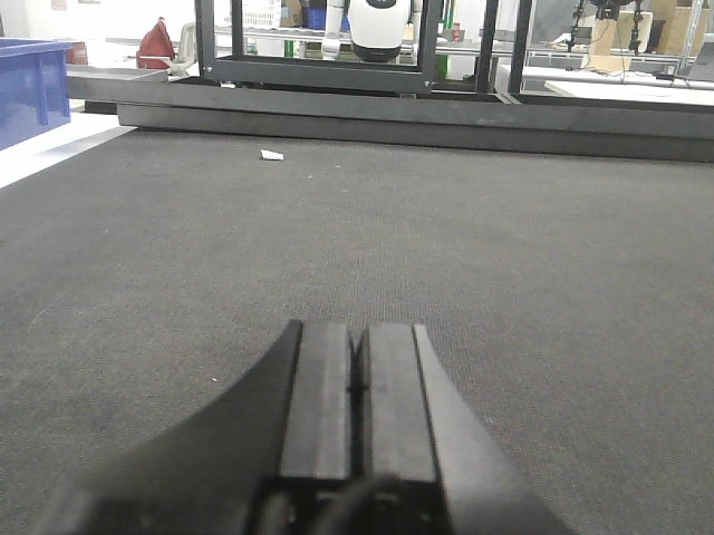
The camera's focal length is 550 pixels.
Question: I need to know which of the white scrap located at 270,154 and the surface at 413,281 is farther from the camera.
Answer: The white scrap located at 270,154.

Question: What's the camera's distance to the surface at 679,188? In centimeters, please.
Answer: 78.8cm.

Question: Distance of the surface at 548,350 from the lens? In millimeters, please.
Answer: 390mm.

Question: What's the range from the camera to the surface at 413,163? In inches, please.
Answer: 33.4in.

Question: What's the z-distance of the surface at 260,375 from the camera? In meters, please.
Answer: 0.096m.

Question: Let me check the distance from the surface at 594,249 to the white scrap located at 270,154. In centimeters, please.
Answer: 46.3cm.

